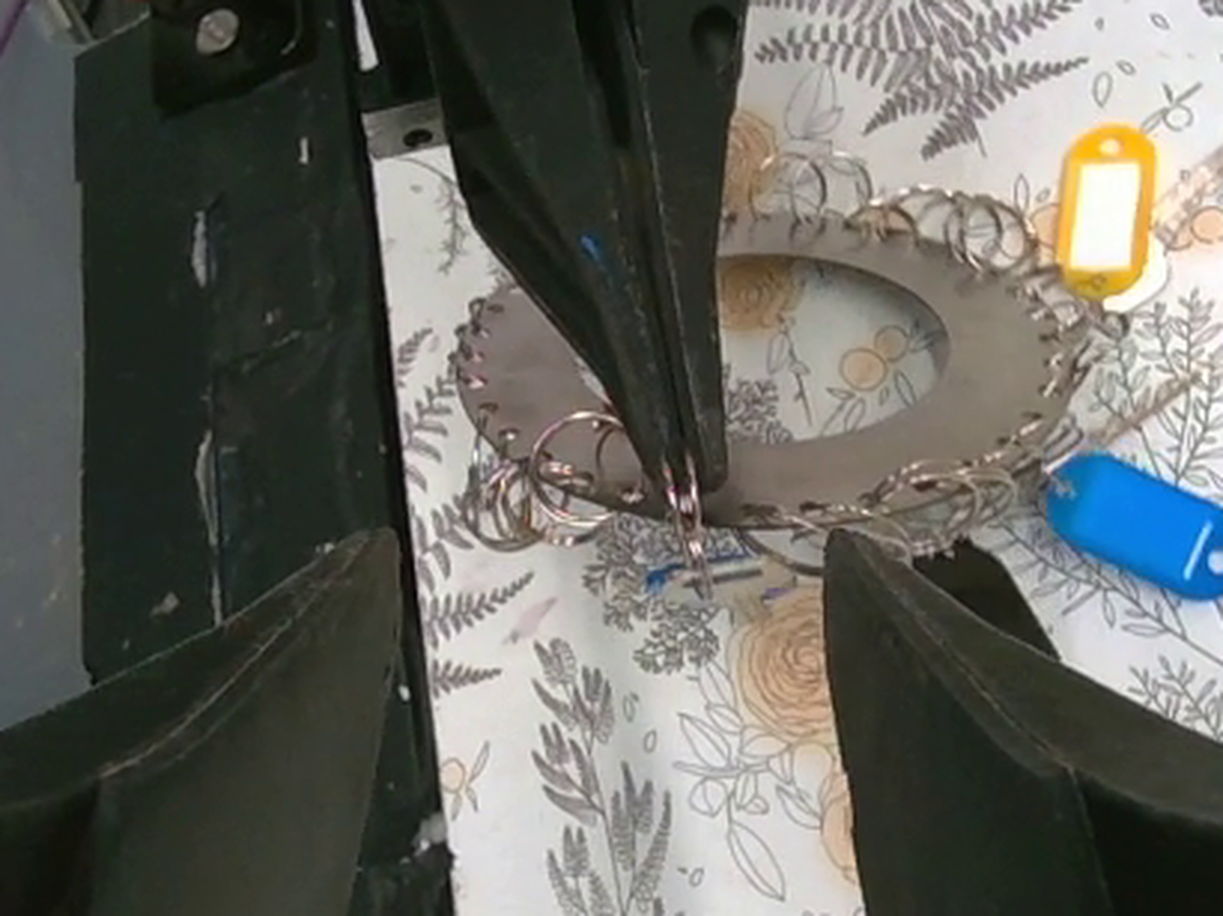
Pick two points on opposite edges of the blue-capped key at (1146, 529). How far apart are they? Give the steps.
Physical span ≈ 2.1 cm
Opposite edges: (1128, 570), (1166, 485)
Apparent span = √((1166 − 1128)² + (570 − 485)²) = 93 px
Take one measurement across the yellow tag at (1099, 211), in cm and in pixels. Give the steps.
Physical span ≈ 2.1 cm
Opposite edges: (1060, 208), (1149, 216)
Apparent span = √((1149 − 1060)² + (216 − 208)²) = 89 px
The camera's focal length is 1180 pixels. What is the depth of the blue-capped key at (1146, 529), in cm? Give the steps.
Distance from the camera = focal length × physical span ÷ apparent span = 1180 × 2.1 ÷ 93 = 26.6 cm
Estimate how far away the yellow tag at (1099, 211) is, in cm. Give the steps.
Distance from the camera = focal length × physical span ÷ apparent span = 1180 × 2.1 ÷ 89 = 27.8 cm
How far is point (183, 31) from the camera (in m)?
0.45
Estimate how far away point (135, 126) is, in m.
0.45
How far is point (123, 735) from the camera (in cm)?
8.2
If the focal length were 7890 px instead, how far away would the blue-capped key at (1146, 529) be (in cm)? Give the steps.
Distance from the camera = focal length × physical span ÷ apparent span = 7890 × 2.1 ÷ 93 = 178.2 cm
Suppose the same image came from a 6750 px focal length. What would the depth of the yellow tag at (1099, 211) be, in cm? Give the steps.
Distance from the camera = focal length × physical span ÷ apparent span = 6750 × 2.1 ÷ 89 = 159.3 cm
